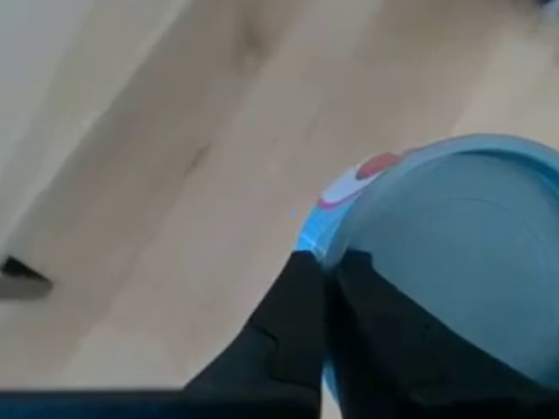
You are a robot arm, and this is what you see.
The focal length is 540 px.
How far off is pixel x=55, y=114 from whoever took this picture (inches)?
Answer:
7.6in
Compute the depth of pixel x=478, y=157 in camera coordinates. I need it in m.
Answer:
0.112m
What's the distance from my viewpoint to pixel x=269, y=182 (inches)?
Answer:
14.4in
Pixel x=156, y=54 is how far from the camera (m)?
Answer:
0.212m
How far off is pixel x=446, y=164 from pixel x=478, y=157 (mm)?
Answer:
7mm
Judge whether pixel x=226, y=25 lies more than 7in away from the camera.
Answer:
Yes
